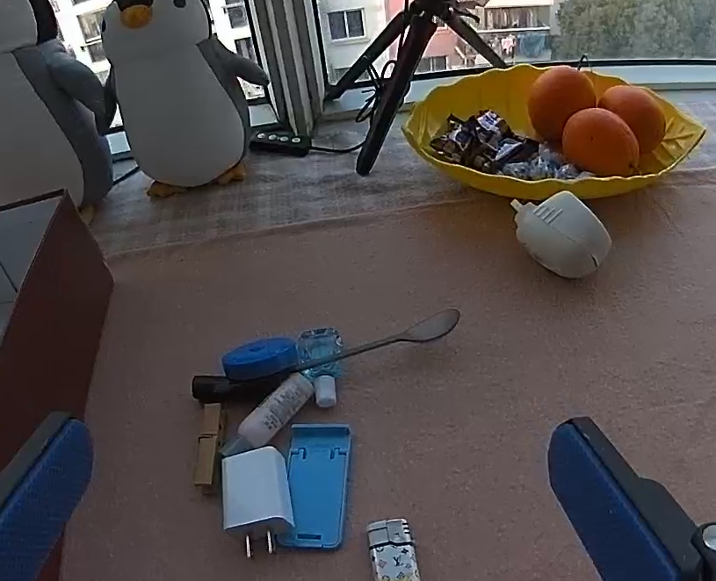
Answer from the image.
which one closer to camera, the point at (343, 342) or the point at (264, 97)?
the point at (343, 342)
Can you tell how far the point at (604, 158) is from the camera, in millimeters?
429 millimeters
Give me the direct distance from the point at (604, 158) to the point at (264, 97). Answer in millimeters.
381 millimeters
